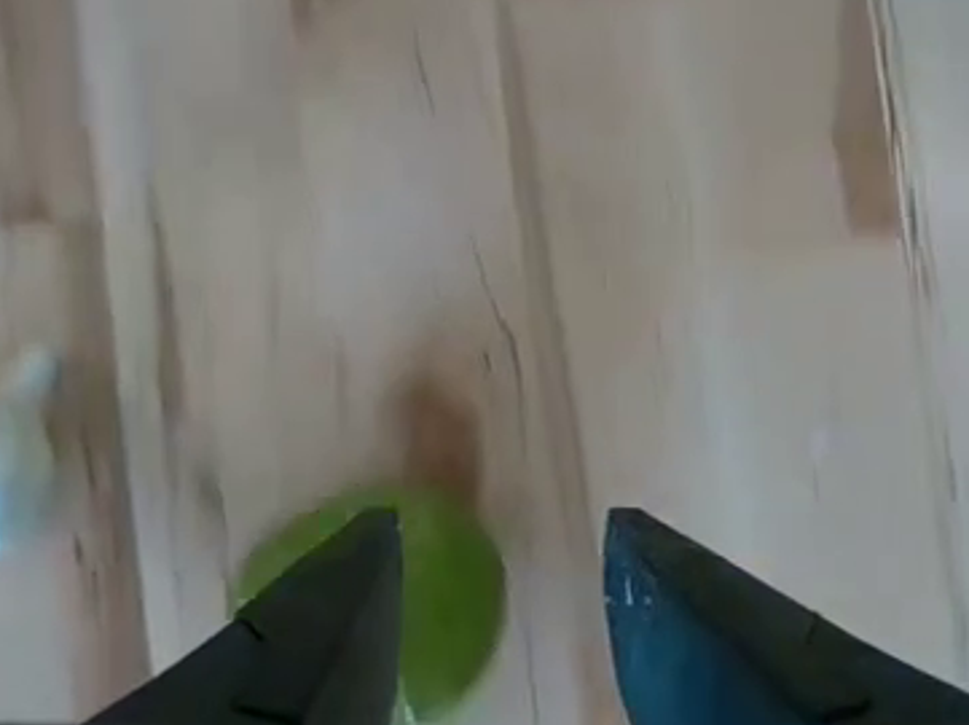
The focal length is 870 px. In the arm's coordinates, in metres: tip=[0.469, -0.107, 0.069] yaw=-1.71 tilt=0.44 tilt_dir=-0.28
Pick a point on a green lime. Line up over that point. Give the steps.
Green lime: at (454, 567)
Spot straight below the gripper: (460, 523)
Gap right in the image ≈ -0.002 m
Gap up in the image ≈ -0.008 m
Image right, in the arm's axes = (cos(yaw), sin(yaw)) = (cos(-1.71), sin(-1.71)) = (-0.139, -0.990)
Image up, in the arm's axes = (-sin(yaw), cos(yaw)) = (0.990, -0.139)
Move = gap right × image right + gap up × image up = -0.002 × (-0.139, -0.990) + (-0.008) × (0.990, -0.139) = (-0.008, 0.003) m
Goal = tip + move = (0.469, -0.107) + (-0.008, 0.003) = (0.461, -0.104) m
Length of the move = √((-0.008)² + 0.003²) = 0.009 m
Lined up already (within 0.02 m)? 0.009 < 0.02, so yes
